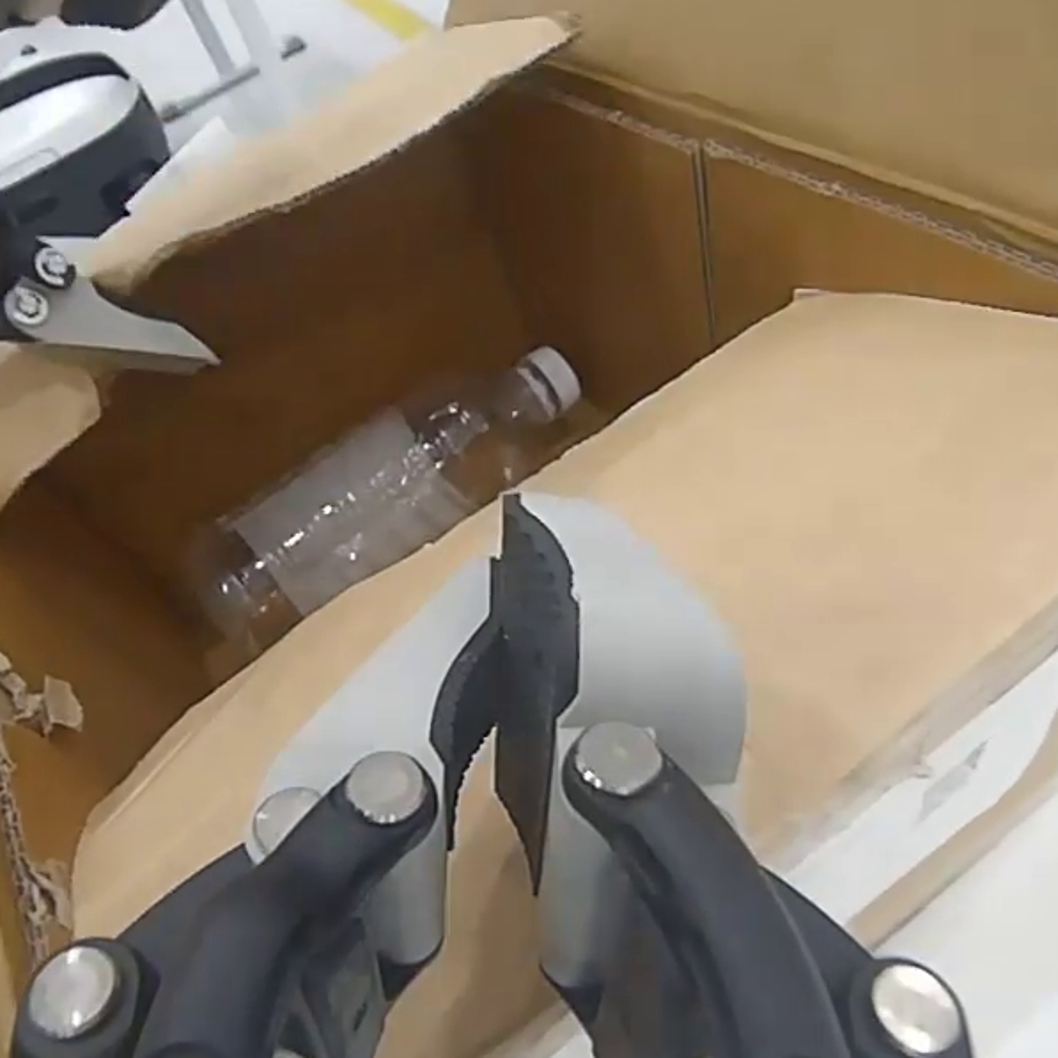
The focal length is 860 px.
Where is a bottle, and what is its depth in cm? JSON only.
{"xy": [440, 456], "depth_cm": 34.6}
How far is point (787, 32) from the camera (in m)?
0.204
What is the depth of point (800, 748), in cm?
12.6
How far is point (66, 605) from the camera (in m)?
0.256
